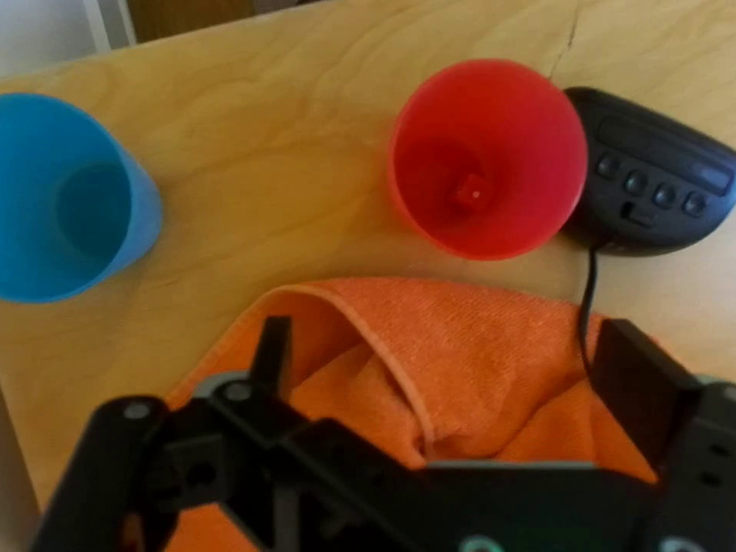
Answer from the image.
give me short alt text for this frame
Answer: Two plastic cups, a black device and an orange cloth on a wooden table.
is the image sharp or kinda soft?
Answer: a bit soft
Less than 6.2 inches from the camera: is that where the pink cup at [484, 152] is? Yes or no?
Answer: no
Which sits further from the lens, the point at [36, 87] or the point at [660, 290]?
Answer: the point at [660, 290]
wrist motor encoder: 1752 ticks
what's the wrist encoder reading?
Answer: The wrist motor encoder reads 1752 ticks.
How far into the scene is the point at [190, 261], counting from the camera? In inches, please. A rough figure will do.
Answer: approximately 11 inches
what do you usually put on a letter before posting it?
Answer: a postage stamp
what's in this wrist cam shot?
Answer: A light wooden surface with a blue cup, a red cup holding a small red object, a black device with buttons and a cord, and an orange cloth, with black gripper parts in the foreground.
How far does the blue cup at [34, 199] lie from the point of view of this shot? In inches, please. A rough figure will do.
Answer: approximately 10 inches
